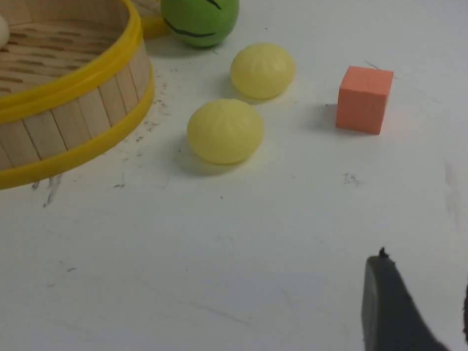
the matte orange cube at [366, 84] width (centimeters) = 3.4
